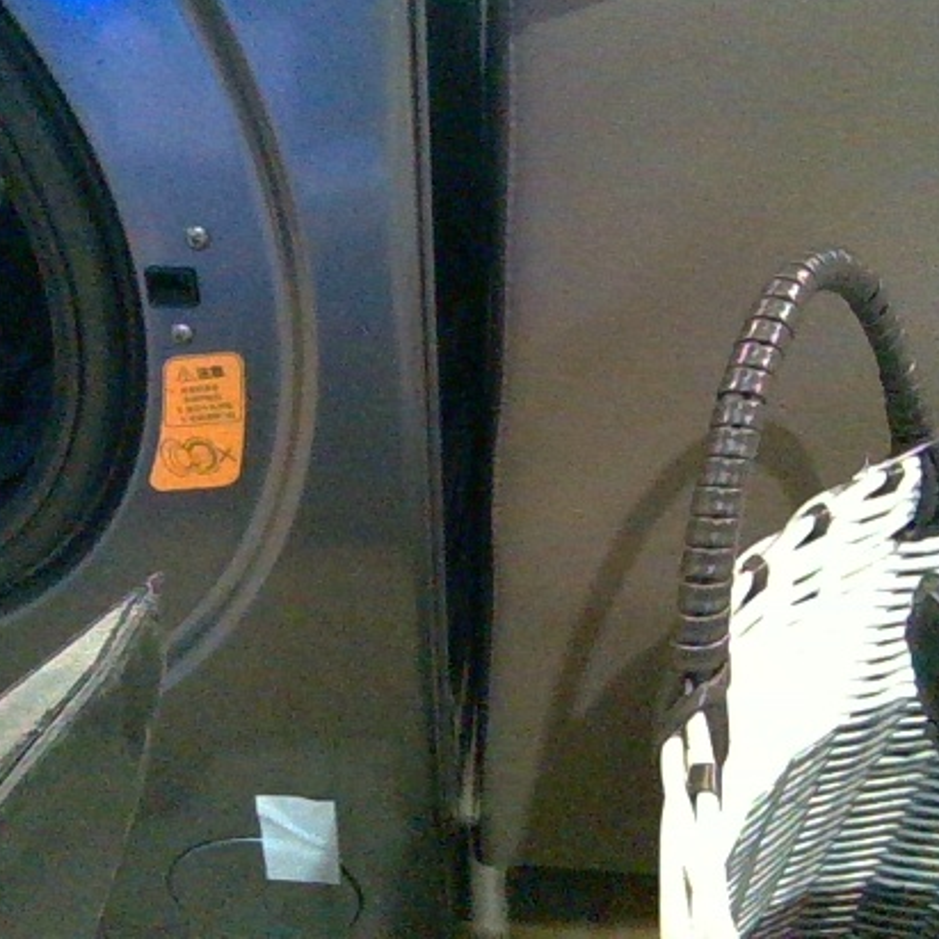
Question: Say whether the yellow warning sticker near (x=199, y=421) is left of the gripper. True or false?
Answer: true

Question: Determine if the end effector, advanced 260 millimetres along its pointing direction, would still be short of the woven white basket near (x=805, y=711). True or false?
Answer: false

Question: Please give the horizontal and the vertical move that line up the jaws with the woven white basket near (x=805, y=711).
Answer: 118 millimetres right and 180 millimetres down.

